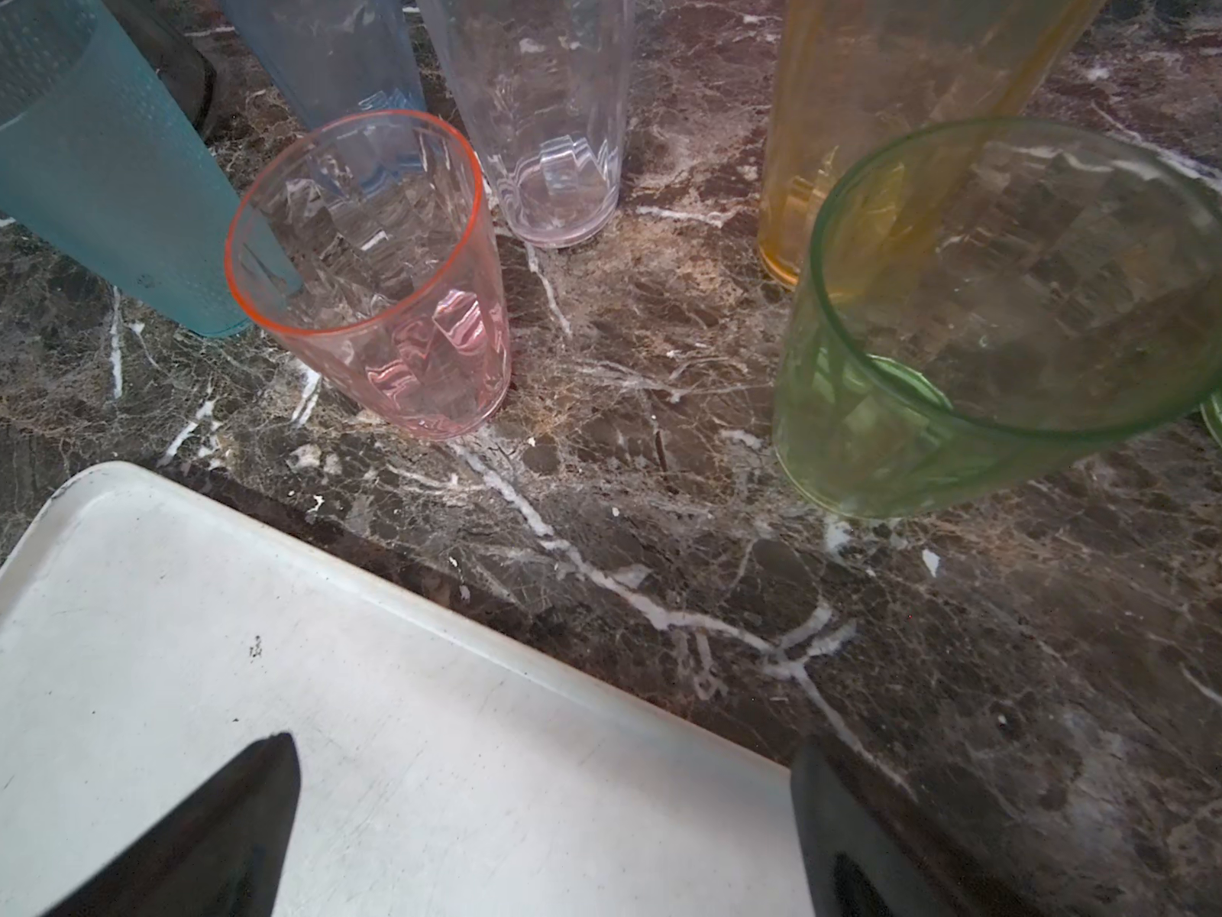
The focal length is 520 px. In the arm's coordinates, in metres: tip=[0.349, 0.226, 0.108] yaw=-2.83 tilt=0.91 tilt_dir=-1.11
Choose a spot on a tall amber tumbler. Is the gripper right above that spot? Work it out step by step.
Tall amber tumbler: pixel (885, 68)
Going straight down, the gripper lands at: (585, 748)
Offset right in the image ≈ 0.096 m
Offset up in the image ≈ 0.156 m
Image right, in the arm's axes = (cos(yaw), sin(yaw)) = (cos(-2.83), sin(-2.83)) = (-0.952, -0.307)
Image up, in the arm's axes = (-sin(yaw), cos(yaw)) = (0.307, -0.952)
Move = offset right · image right + offset up · image up = 0.096 · (-0.952, -0.307) + 0.156 · (0.307, -0.952) = (-0.044, -0.178) m
Goal = tip + move = (0.349, 0.226) + (-0.044, -0.178) = (0.305, 0.048) m
Distance to move = √((-0.044)² + (-0.178)²) = 0.183 m
Lined up (within 0.02 m)? 0.183 ≥ 0.02, so no
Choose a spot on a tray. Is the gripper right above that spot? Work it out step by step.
Tray: pixel (162, 635)
Going straight down, the gripper lands at: (585, 748)
Offset right in the image ≈ -0.177 m
Offset up in the image ≈ 0.040 m
Image right, in the arm's axes = (cos(yaw), sin(yaw)) = (cos(-2.83), sin(-2.83)) = (-0.952, -0.307)
Image up, in the arm's axes = (-sin(yaw), cos(yaw)) = (0.307, -0.952)
Move = offset right · image right + offset up · image up = -0.177 · (-0.952, -0.307) + 0.040 · (0.307, -0.952) = (0.181, 0.016) m
Goal = tip + move = (0.349, 0.226) + (0.181, 0.016) = (0.530, 0.242) m
Distance to move = √(0.181² + 0.016²) = 0.182 m
Lined up (within 0.02 m)? 0.182 ≥ 0.02, so no
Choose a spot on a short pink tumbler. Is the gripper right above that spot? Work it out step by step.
Short pink tumbler: pixel (360, 243)
Going straight down, the gripper lands at: (585, 748)
Offset right in the image ≈ -0.076 m
Offset up in the image ≈ 0.169 m
Image right, in the arm's axes = (cos(yaw), sin(yaw)) = (cos(-2.83), sin(-2.83)) = (-0.952, -0.307)
Image up, in the arm's axes = (-sin(yaw), cos(yaw)) = (0.307, -0.952)
Move = offset right · image right + offset up · image up = -0.076 · (-0.952, -0.307) + 0.169 · (0.307, -0.952) = (0.124, -0.138) m
Goal = tip + move = (0.349, 0.226) + (0.124, -0.138) = (0.473, 0.088) m
Distance to move = √(0.124² + (-0.138)²) = 0.186 m
Lined up (within 0.02 m)? 0.186 ≥ 0.02, so no
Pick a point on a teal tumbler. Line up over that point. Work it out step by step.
Teal tumbler: pixel (40, 109)
Going straight down, the gripper lands at: (585, 748)
Offset right in the image ≈ -0.157 m
Offset up in the image ≈ 0.177 m
Image right, in the arm's axes = (cos(yaw), sin(yaw)) = (cos(-2.83), sin(-2.83)) = (-0.952, -0.307)
Image up, in the arm's axes = (-sin(yaw), cos(yaw)) = (0.307, -0.952)
Move = offset right · image right + offset up · image up = -0.157 · (-0.952, -0.307) + 0.177 · (0.307, -0.952) = (0.204, -0.120) m
Goal = tip + move = (0.349, 0.226) + (0.204, -0.120) = (0.553, 0.106) m
Distance to move = √(0.204² + (-0.120)²) = 0.237 m
Lined up before moving (within 0.02 m)? 0.237 ≥ 0.02, so no
